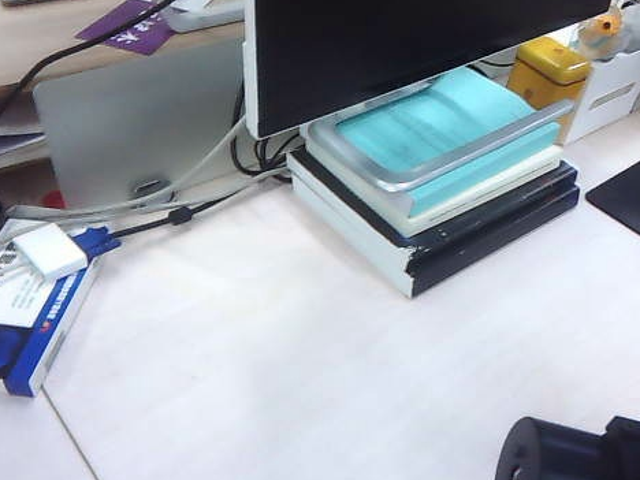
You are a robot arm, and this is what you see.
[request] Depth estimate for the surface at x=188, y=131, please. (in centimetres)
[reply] around 69.7 centimetres
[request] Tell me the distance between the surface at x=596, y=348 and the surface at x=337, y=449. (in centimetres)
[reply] around 28.7 centimetres
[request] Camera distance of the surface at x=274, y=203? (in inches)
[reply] around 28.8 inches
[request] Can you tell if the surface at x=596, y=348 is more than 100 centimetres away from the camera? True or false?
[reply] false
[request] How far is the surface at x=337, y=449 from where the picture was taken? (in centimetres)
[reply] around 50.3 centimetres
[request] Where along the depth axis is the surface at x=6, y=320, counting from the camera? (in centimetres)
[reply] around 55.6 centimetres
